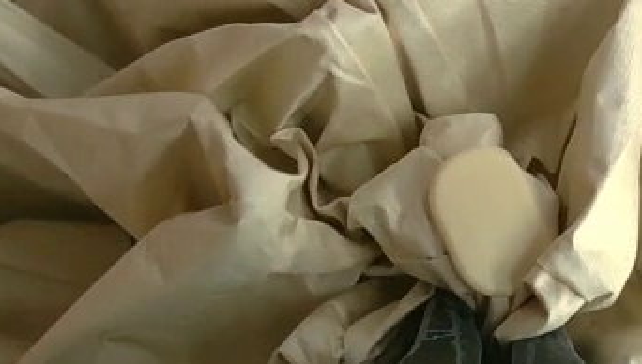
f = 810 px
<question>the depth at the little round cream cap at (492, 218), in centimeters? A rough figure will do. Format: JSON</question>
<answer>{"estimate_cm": 12}</answer>
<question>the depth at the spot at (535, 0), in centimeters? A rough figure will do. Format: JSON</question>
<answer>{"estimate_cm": 14}</answer>
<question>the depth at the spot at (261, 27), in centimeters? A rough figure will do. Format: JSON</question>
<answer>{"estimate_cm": 15}</answer>
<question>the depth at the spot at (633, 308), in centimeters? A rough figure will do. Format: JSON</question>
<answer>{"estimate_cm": 13}</answer>
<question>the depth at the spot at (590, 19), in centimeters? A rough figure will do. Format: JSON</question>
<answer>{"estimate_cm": 13}</answer>
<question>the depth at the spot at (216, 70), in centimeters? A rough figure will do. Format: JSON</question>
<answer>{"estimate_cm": 15}</answer>
